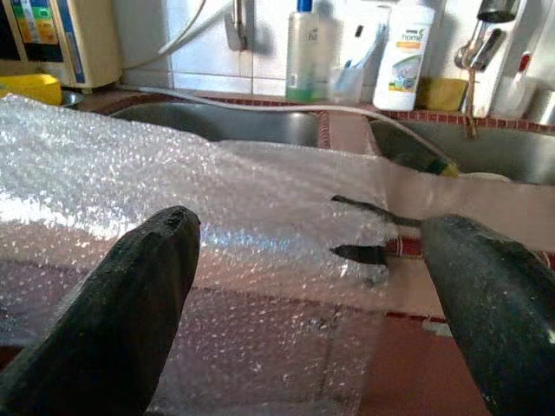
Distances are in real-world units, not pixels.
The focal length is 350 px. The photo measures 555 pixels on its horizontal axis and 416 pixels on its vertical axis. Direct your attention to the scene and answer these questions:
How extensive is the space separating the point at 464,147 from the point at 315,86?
340 mm

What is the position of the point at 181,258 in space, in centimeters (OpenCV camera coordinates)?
(-2.3, 1.4, 8.6)

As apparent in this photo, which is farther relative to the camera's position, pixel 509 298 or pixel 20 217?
pixel 20 217

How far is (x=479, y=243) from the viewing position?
7.7cm

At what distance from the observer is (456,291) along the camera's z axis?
3.27 inches

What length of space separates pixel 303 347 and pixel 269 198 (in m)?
0.145

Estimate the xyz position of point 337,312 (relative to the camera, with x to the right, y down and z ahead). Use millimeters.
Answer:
(54, 94, 297)

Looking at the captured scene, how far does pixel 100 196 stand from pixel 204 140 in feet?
0.439

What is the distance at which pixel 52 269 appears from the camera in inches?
13.13

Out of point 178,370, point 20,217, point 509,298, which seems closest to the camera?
point 509,298

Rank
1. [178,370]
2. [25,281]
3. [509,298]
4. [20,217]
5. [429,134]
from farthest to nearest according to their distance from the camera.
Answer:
1. [429,134]
2. [178,370]
3. [25,281]
4. [20,217]
5. [509,298]

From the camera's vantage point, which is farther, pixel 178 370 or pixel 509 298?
pixel 178 370

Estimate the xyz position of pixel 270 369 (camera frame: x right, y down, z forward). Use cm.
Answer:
(-0.4, 17.2, 35.7)

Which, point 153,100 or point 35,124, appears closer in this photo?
point 35,124

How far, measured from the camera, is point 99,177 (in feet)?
1.100

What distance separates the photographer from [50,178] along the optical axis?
1.091ft

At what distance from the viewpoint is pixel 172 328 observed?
8.0cm

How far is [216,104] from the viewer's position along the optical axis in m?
0.727

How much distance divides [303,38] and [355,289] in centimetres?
56.3

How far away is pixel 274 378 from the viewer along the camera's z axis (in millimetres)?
364

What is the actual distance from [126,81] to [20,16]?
227mm

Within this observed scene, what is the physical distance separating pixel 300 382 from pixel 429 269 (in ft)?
1.022

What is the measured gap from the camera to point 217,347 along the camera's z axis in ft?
1.163
